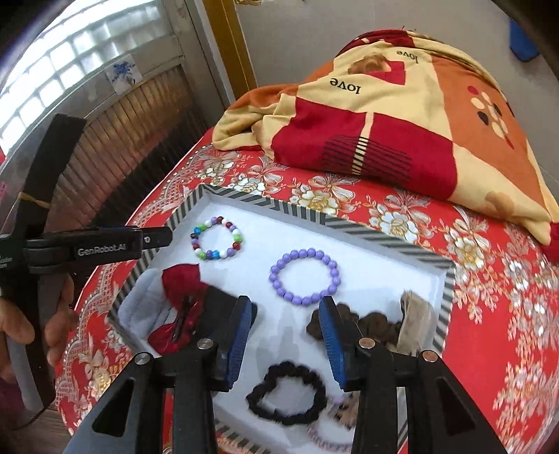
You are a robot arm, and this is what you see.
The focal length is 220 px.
What's the z-distance of the brown scrunchie at <377, 325> from the camera?
(A) 16 cm (B) 10 cm

A

What's the z-distance of the folded blanket at <384, 122> from the camera?
(A) 49 cm (B) 97 cm (C) 25 cm

C

What's the z-distance of the black scrunchie at <280, 416> from the camera?
(A) 27 cm (B) 4 cm (C) 8 cm (D) 14 cm

D

What's the z-distance of pixel <200, 419> from the camera?
(A) 4 cm (B) 9 cm

A

What's the z-distance of pixel <176, 224> from the camera?
(A) 27 cm (B) 14 cm

A

What's the z-distance of pixel <127, 206> from the camera?
(A) 27 cm (B) 42 cm (C) 18 cm (D) 11 cm

B

Pixel <354, 132> — depth?
(A) 12 cm (B) 26 cm

B

